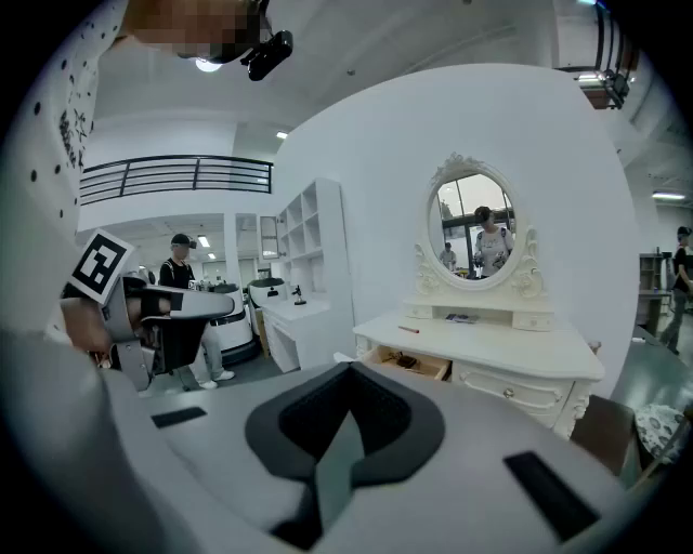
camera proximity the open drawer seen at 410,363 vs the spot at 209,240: open drawer seen at 410,363
